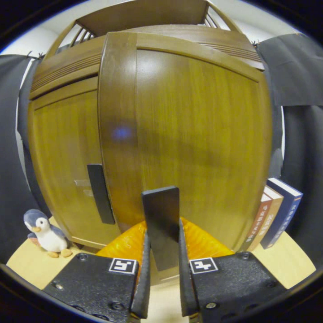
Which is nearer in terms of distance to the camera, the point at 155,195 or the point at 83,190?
the point at 155,195

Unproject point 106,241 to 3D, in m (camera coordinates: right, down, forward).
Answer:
(-0.163, 0.263, 0.338)

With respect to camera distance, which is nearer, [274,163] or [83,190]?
[83,190]

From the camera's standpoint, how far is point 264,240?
1.196ft

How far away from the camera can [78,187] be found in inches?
10.99

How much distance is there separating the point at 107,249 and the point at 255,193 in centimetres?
28.0

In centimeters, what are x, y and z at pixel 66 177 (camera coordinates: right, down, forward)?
(-21.6, 4.1, 27.4)

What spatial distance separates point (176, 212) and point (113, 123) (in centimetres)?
11.0

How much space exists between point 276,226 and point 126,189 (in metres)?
0.50

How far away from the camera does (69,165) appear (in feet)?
0.87

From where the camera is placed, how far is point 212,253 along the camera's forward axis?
71 mm

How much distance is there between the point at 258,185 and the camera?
0.23 metres

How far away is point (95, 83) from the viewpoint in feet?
0.72

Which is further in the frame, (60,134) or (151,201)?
(60,134)

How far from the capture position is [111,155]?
135mm

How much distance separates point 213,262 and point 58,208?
0.41 metres

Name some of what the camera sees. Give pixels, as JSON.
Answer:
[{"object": "cabinet door", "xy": [189, 134]}]

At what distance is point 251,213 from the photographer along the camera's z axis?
0.26 m
